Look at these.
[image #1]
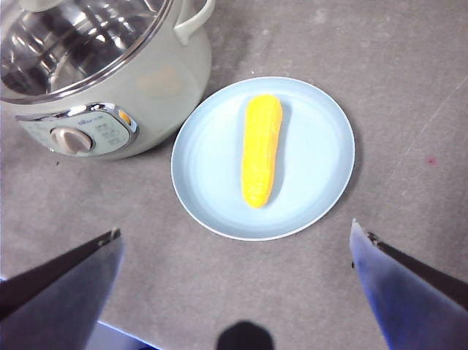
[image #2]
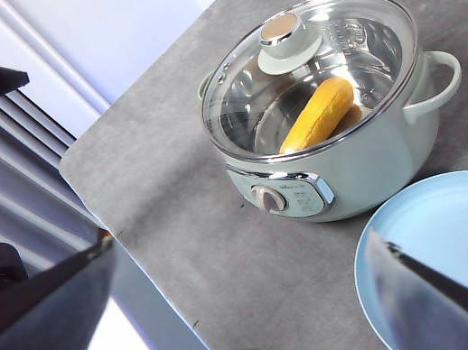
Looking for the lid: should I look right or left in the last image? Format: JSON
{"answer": "right"}
